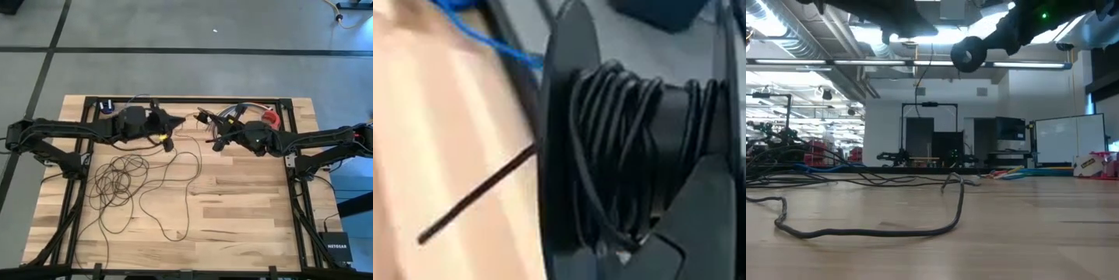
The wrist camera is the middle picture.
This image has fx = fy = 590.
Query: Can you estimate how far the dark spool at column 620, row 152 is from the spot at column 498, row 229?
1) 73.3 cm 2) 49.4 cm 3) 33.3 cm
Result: 3
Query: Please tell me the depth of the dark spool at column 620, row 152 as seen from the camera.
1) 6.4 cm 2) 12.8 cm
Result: 2
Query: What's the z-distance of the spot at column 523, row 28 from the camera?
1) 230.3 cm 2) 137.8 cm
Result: 1
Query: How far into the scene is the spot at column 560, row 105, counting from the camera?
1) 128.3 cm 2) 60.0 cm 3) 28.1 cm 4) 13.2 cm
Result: 4
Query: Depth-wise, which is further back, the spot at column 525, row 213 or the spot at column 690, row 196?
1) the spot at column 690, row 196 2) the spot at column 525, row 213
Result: 2
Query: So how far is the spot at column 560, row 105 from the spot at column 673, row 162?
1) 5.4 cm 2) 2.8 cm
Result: 2
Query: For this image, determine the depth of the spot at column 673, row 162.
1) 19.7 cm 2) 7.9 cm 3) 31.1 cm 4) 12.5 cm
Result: 4
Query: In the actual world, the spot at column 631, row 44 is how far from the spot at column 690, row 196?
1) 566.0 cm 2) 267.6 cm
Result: 2
